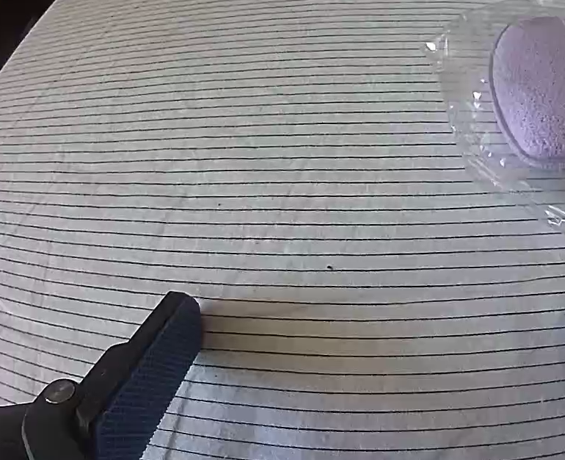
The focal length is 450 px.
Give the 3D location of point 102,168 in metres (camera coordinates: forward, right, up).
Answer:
(0.161, -0.069, 0.020)

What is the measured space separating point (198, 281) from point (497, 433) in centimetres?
9.0

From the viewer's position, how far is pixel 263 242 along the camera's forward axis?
0.435 feet

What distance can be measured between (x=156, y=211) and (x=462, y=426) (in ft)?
0.362

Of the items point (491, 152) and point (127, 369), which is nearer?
point (127, 369)

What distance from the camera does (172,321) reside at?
0.105 m

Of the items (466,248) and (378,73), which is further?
(378,73)

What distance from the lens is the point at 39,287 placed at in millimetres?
141

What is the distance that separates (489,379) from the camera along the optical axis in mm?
100

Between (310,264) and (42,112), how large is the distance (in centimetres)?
15.1

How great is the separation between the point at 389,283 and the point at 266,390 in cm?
4.4

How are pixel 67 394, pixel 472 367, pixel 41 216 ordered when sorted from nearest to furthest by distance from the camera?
1. pixel 67 394
2. pixel 472 367
3. pixel 41 216

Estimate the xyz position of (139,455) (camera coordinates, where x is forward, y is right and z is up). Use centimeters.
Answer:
(8.3, -3.2, -4.7)

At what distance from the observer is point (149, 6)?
0.213m

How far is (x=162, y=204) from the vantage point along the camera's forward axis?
0.147m

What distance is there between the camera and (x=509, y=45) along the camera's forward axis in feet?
0.438

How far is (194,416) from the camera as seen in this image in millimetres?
112

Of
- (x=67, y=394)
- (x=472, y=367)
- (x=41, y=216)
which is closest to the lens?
(x=67, y=394)

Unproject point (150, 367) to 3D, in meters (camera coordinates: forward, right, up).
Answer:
(0.094, -0.030, -0.030)

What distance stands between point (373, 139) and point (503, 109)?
0.142 feet

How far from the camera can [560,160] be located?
0.112 meters

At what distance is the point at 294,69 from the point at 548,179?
10.1 centimetres

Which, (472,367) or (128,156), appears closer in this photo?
(472,367)
